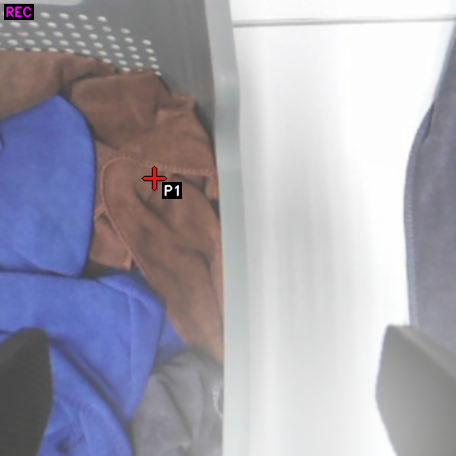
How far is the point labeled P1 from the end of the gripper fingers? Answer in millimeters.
202
